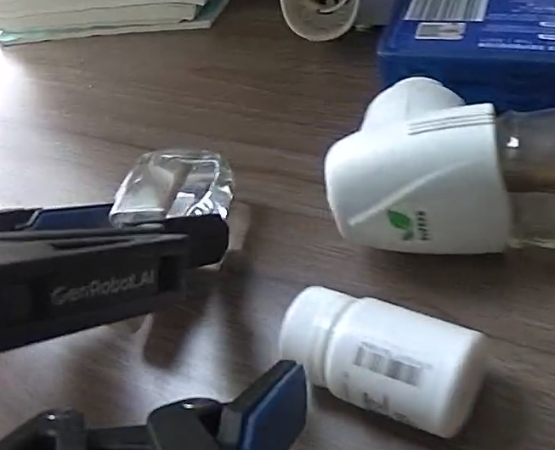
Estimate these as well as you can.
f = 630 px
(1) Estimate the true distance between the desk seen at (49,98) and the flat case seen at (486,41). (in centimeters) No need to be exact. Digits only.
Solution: 27
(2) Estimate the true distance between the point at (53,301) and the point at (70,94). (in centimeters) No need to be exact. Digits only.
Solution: 26
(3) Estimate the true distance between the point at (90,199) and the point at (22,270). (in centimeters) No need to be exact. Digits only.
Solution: 17
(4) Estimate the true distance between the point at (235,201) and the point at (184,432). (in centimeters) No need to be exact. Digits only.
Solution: 18
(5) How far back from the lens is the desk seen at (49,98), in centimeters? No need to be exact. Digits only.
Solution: 37
